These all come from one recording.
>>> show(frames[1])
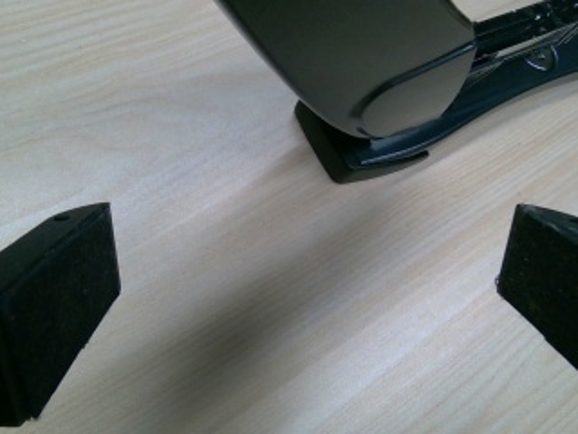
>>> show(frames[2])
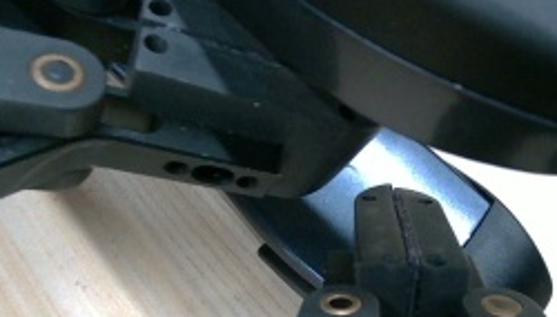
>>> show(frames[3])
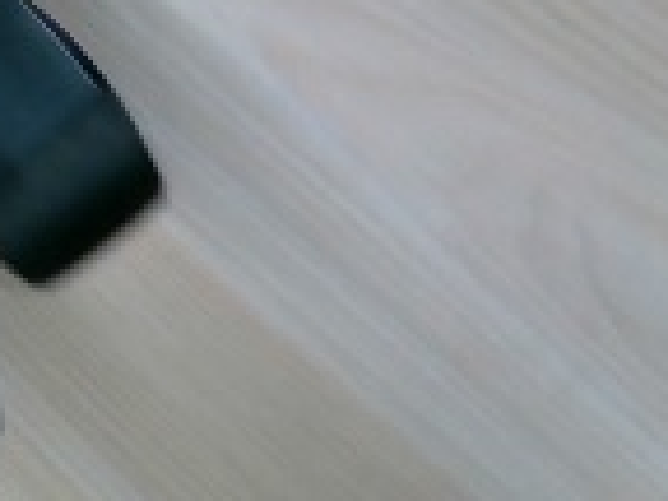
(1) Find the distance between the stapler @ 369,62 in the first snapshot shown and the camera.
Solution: roughly 9.0 centimeters
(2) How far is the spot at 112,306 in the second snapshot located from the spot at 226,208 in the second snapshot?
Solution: roughly 3.8 centimeters
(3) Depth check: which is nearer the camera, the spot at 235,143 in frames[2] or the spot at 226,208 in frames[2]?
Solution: the spot at 235,143 in frames[2]
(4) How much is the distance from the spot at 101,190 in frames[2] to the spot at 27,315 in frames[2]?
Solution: roughly 3.7 centimeters
